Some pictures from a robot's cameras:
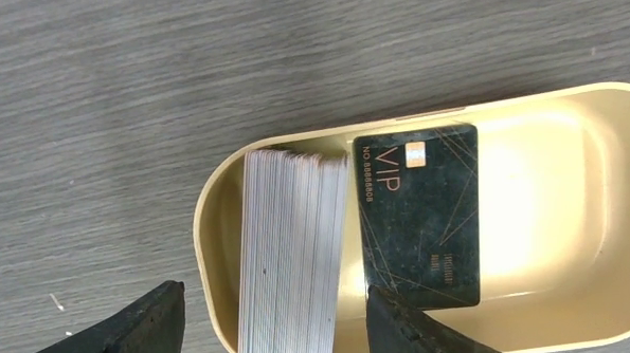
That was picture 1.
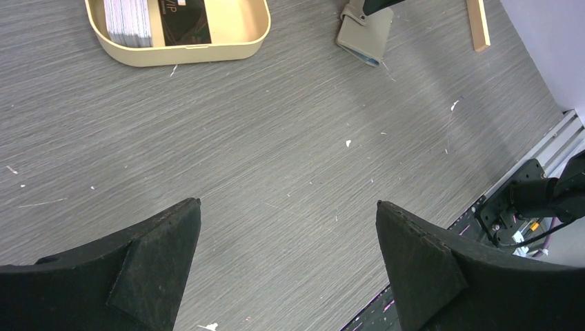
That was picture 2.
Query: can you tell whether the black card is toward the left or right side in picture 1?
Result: right
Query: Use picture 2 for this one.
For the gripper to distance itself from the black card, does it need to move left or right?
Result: right
